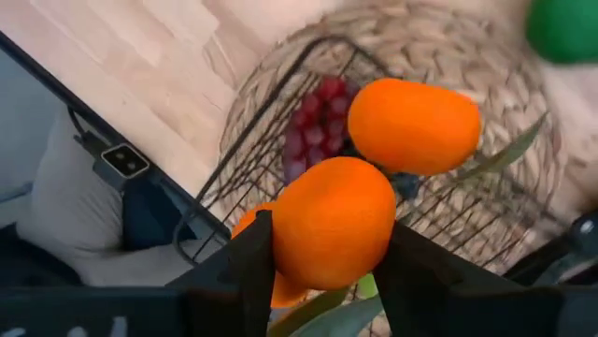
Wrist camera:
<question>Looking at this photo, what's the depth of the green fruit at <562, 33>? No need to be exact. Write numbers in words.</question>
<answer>Twenty-three centimetres</answer>
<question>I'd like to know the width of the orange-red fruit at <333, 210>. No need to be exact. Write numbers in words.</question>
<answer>Three centimetres</answer>
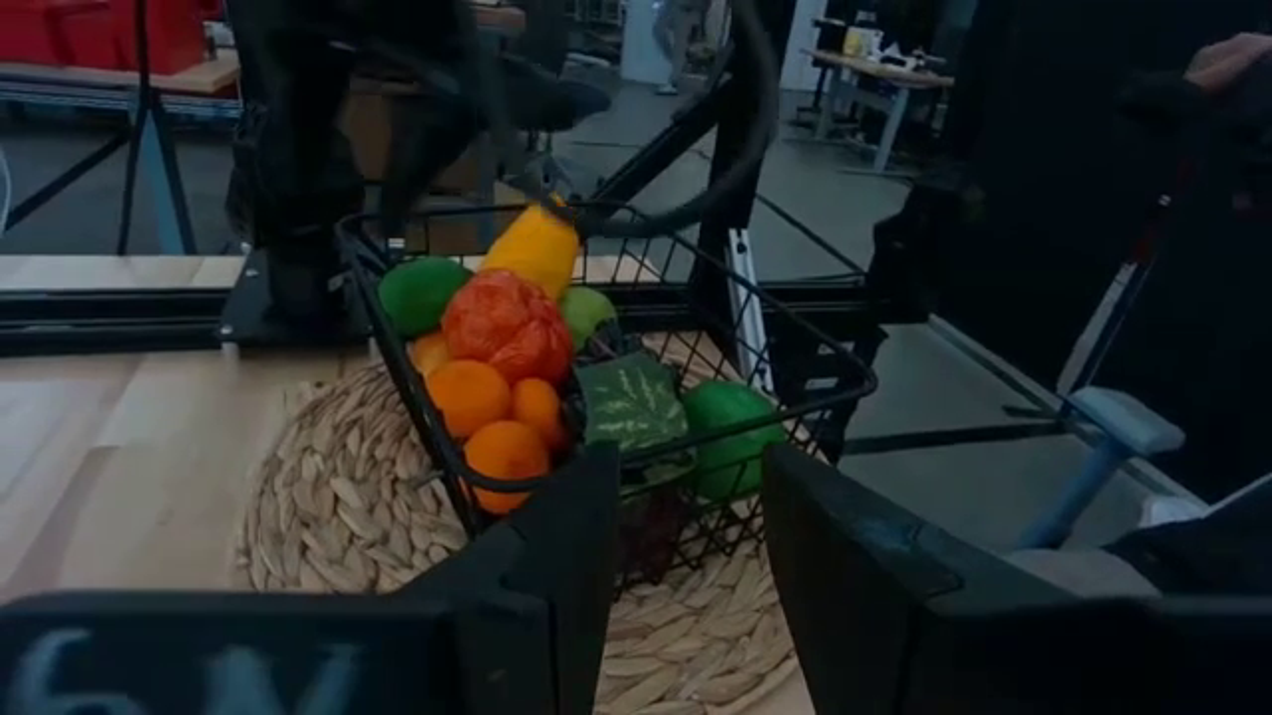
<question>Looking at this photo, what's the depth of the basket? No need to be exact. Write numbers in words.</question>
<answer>Sixty-four centimetres</answer>
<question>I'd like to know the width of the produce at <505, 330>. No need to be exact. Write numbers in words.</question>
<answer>Seven centimetres</answer>
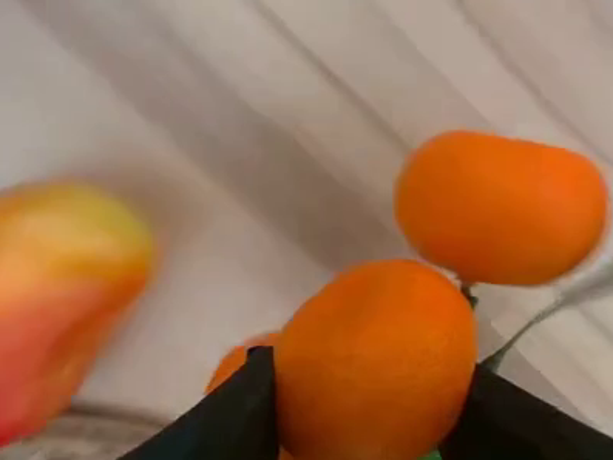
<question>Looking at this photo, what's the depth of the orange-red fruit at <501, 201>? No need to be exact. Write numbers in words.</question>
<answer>Eleven centimetres</answer>
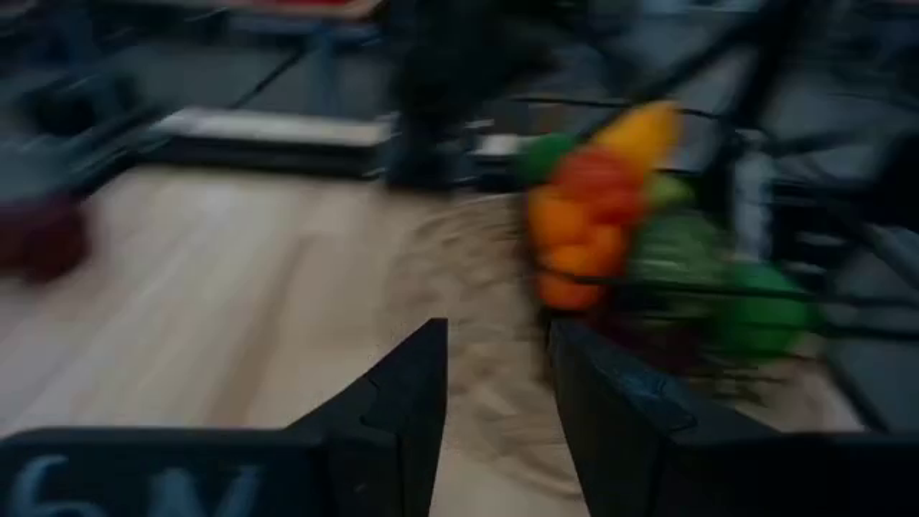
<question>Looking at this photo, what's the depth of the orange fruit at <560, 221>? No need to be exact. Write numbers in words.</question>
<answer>Thirty-two centimetres</answer>
